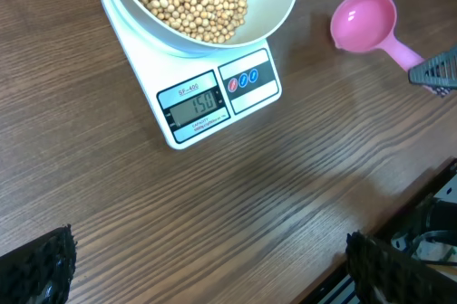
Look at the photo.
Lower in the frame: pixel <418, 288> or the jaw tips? pixel <418, 288>
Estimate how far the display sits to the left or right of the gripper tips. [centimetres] left: 2.1 centimeters
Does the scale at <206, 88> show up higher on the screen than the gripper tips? yes
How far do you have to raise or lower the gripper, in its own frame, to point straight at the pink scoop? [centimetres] up: 4.5 centimeters
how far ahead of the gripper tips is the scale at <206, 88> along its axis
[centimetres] 22.6 centimeters
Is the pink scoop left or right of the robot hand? right
